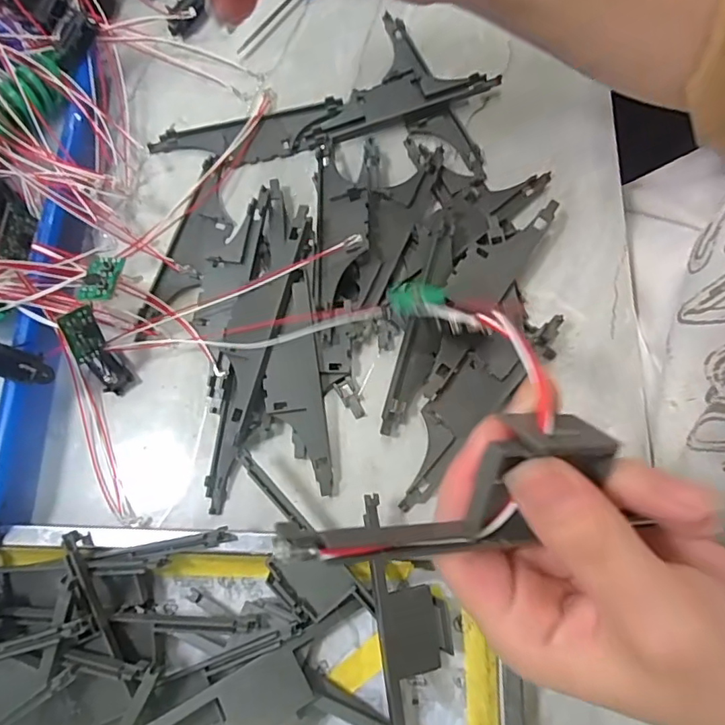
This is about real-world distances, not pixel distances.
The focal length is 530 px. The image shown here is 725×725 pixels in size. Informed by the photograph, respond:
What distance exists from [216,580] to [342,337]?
0.153m

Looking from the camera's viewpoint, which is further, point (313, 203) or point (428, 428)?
point (313, 203)

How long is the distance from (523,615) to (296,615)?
150 mm

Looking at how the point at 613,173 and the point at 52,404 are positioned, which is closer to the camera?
the point at 52,404

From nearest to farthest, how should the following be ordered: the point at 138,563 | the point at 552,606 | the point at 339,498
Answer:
the point at 552,606, the point at 138,563, the point at 339,498

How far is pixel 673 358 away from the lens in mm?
283

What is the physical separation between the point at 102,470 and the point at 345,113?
27.2cm

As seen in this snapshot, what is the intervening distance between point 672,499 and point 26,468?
313mm

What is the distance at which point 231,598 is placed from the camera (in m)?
0.285

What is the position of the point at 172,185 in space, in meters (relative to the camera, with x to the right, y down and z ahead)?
(-0.126, -0.117, 0.347)

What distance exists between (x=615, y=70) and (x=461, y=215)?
106mm

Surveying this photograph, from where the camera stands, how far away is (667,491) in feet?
0.482

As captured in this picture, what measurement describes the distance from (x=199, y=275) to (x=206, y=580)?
7.11 inches

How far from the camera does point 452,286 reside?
12.20 inches

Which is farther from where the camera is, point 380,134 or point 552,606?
point 380,134

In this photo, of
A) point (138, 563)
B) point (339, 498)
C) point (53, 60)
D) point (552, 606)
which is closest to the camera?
point (552, 606)

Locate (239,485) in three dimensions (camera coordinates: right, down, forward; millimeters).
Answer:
(-71, 71, 301)

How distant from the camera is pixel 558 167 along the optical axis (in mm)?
358

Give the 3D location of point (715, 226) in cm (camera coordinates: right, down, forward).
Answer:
(16.7, -6.4, 26.6)

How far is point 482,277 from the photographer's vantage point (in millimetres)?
312

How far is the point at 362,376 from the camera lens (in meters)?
0.316

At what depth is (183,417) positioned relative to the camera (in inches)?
12.19

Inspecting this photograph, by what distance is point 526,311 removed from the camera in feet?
1.076
